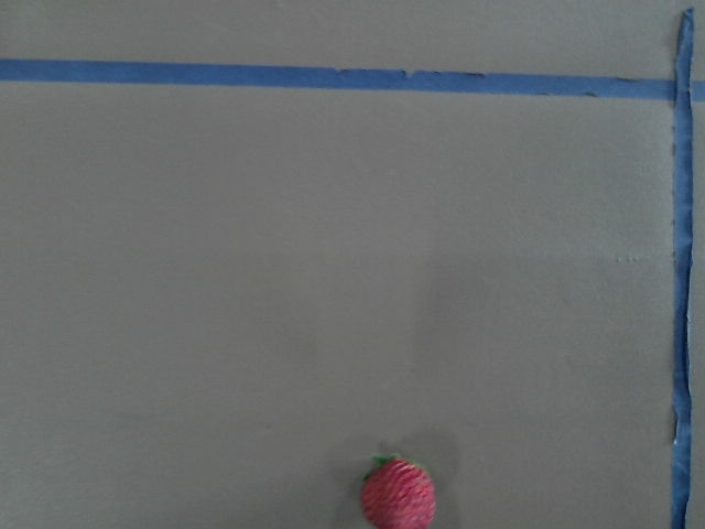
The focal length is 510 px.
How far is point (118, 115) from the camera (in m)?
0.228
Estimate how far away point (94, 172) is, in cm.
22.7
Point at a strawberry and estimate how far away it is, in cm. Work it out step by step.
Position in the image: (398, 490)
Endpoints: (362, 492), (434, 492)
Span in pixels = 434 - 362 = 72 px
Real span ~ 3.0 cm
Distance from the camera = focal length * real span / span in pixels = 510 * 3.0 / 72 = 21.2 cm
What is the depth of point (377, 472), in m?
0.222
